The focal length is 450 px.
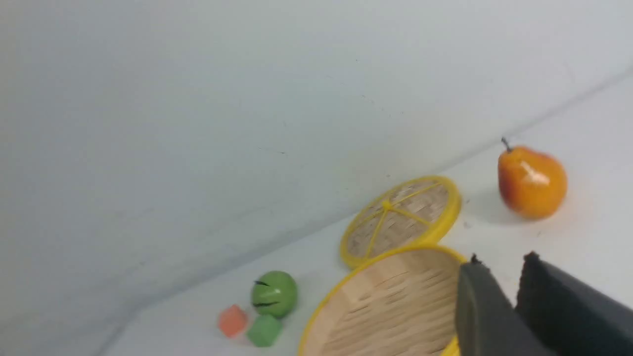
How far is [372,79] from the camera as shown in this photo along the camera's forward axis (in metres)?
0.770

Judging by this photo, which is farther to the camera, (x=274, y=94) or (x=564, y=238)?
(x=274, y=94)

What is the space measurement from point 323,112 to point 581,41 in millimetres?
424

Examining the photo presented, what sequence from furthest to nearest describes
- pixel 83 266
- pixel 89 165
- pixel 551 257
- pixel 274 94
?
1. pixel 83 266
2. pixel 89 165
3. pixel 274 94
4. pixel 551 257

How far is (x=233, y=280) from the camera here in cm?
97.5

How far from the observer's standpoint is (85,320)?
1.242 meters

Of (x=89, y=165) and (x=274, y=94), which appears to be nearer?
(x=274, y=94)

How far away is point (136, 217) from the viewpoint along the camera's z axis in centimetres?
101.1

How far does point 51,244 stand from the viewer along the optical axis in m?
1.083

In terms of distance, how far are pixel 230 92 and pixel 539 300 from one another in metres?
0.778

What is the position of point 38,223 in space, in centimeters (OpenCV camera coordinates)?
(-67.0, 8.7, 105.2)

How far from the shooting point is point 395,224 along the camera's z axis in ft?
2.319

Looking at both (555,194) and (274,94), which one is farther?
(274,94)

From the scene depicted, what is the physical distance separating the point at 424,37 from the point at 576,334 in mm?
700

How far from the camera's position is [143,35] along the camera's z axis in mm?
778

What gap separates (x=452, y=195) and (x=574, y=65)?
28.3cm

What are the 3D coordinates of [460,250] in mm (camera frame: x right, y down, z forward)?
(184, 89, 615)

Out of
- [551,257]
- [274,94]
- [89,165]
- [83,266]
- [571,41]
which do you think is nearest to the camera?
[551,257]

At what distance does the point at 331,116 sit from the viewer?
818 mm

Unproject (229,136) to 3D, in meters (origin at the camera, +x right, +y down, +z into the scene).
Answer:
(-0.185, -0.097, 0.866)

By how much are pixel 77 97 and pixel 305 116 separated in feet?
1.439

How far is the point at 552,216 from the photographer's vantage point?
0.563 meters

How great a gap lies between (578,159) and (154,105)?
719 millimetres
